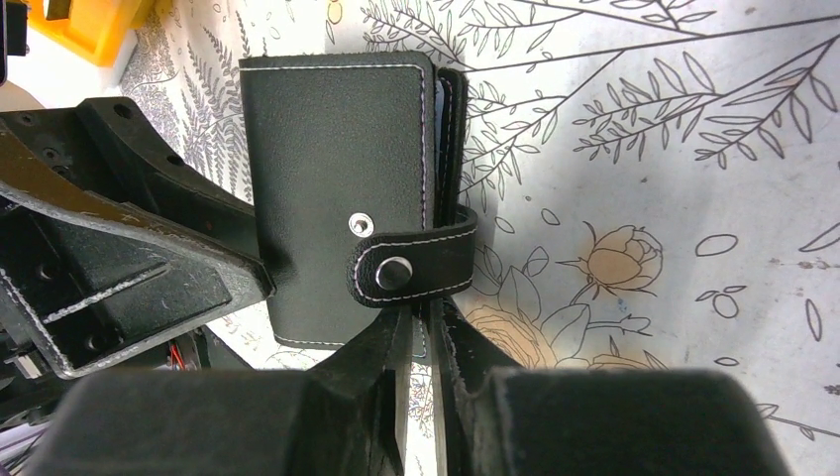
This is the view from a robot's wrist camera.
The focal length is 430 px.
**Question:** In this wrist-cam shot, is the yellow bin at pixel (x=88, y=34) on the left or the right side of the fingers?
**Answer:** left

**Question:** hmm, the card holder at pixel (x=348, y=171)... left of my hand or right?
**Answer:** left

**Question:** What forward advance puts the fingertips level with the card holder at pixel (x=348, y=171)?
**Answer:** 0.8 inches

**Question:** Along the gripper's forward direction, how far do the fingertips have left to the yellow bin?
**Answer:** 7.4 inches

